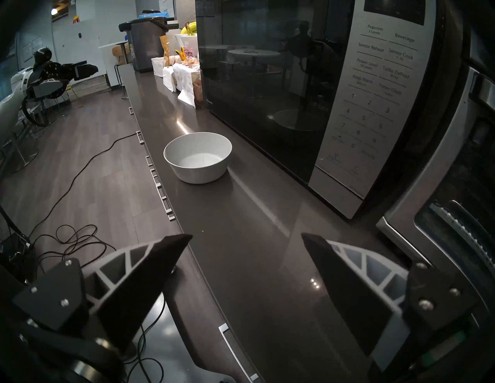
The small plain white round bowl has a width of 11.4 centimetres.
